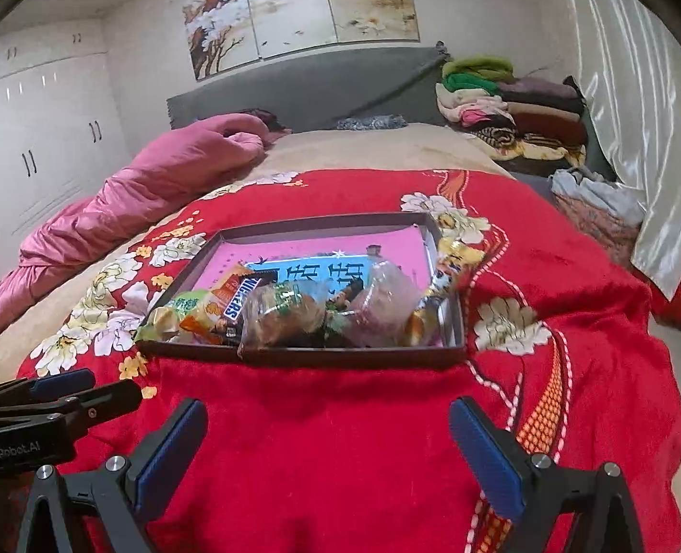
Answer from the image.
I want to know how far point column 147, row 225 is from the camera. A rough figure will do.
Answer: 0.69 m or so.
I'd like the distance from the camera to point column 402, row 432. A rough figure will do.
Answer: About 0.17 m from the camera.
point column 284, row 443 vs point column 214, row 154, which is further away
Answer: My answer is point column 214, row 154.
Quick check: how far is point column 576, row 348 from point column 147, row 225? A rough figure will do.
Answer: My estimate is 0.92 m.
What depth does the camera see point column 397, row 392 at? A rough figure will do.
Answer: I'd estimate 0.19 m.
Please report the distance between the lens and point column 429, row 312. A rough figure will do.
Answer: I'd say 0.21 m.
